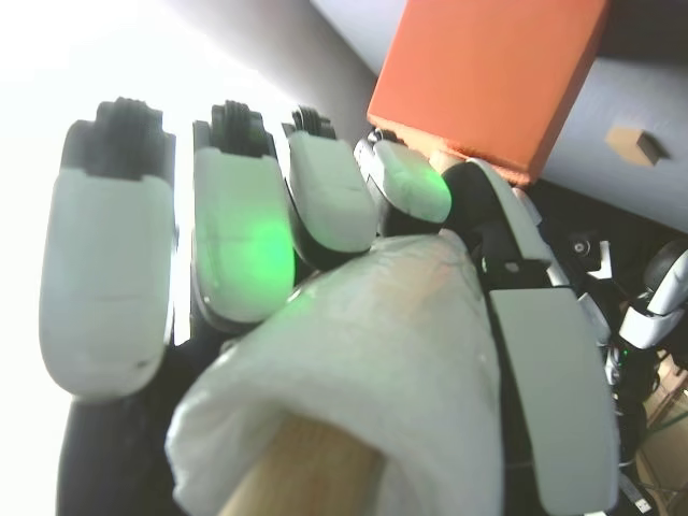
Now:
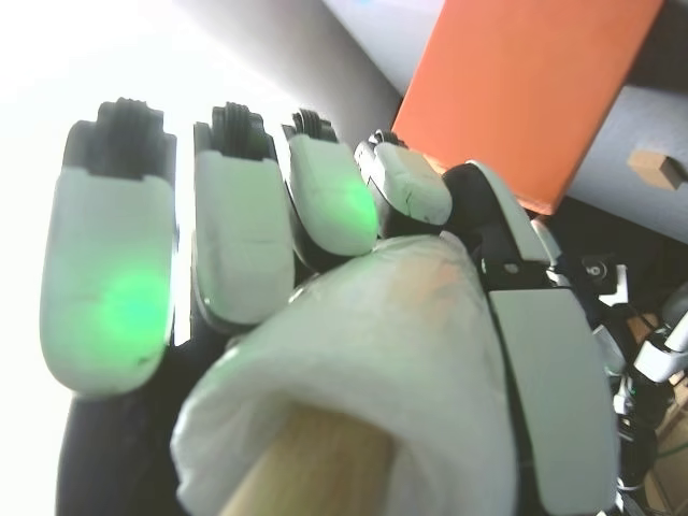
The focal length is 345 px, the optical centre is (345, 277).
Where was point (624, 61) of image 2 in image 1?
[593, 27]
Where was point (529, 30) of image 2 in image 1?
out of view
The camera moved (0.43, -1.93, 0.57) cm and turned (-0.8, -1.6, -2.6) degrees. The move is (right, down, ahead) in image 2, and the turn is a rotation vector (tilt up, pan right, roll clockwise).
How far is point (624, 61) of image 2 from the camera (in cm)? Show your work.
Same point in image 1: (593, 27)
Lens distortion: too large to triangulate
Estimated depth ≈ 13.6 cm
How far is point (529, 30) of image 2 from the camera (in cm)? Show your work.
Same point in image 1: out of view, so can't triangulate
Estimated depth ≈ 14.7 cm
